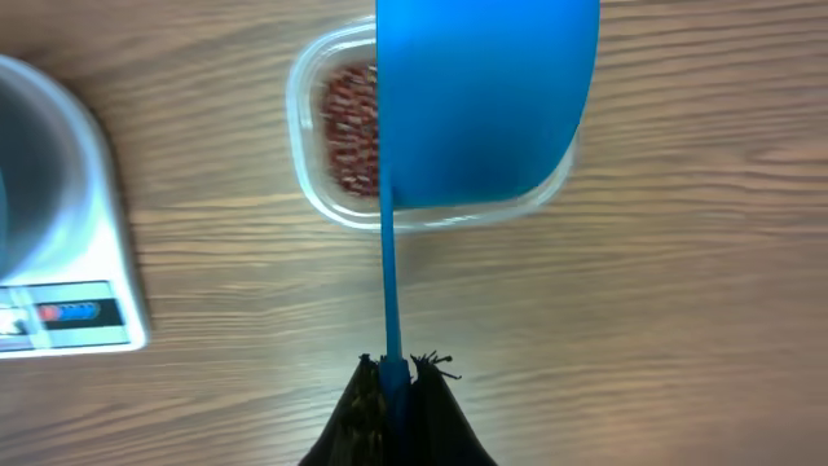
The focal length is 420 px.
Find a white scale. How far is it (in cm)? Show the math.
Position in the image: (73, 312)
Opposite edges: (74, 97), (74, 354)
Span in the image = 354 - 97 = 257 px
Actual span: about 19.5 cm
Distance from the camera = focal length * actual span / span in the image = 420 * 19.5 / 257 = 31.9 cm
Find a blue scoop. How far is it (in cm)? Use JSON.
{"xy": [461, 40], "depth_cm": 14.1}
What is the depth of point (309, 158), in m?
0.24
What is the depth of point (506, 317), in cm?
33.6
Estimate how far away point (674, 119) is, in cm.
30.4
